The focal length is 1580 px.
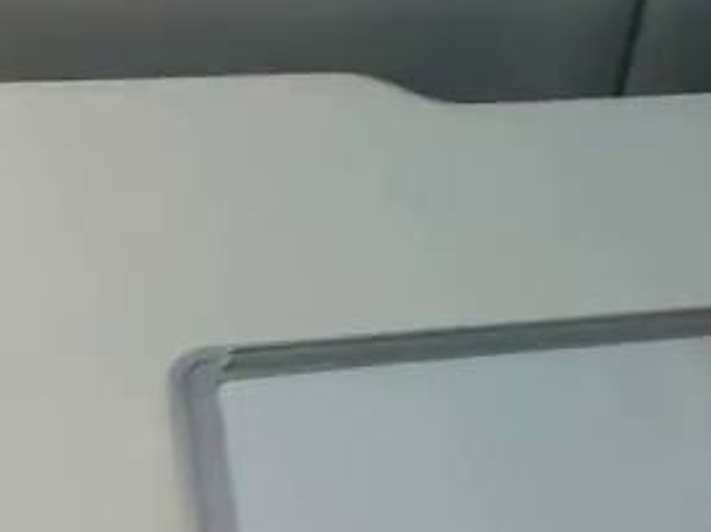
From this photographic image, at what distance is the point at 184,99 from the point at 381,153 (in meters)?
0.091

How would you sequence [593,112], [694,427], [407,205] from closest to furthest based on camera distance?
[694,427] → [407,205] → [593,112]

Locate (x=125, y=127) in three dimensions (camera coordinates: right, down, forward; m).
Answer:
(-0.097, -0.058, 0.688)

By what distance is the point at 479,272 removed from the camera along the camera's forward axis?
0.633 meters

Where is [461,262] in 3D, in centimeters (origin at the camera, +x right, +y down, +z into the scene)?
(4.2, -0.2, 63.6)

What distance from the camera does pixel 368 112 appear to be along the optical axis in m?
0.712

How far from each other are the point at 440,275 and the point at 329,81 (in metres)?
0.138

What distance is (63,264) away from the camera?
61.7 cm

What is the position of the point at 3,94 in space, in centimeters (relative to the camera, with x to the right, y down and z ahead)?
(-15.0, -7.3, 70.2)

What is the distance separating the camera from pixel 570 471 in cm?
54.8

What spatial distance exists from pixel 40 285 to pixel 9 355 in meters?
0.039

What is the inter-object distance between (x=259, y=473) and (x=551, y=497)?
0.101m

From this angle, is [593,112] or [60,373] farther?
[593,112]

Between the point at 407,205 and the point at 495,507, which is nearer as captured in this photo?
the point at 495,507

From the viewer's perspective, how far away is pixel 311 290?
617mm

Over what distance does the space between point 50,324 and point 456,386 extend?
0.151m

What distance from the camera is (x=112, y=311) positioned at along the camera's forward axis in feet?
1.968

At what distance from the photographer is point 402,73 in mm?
813

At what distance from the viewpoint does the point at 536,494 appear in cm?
53.9

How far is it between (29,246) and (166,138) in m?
0.090

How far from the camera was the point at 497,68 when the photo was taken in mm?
818

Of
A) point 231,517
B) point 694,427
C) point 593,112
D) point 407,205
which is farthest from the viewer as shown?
point 593,112
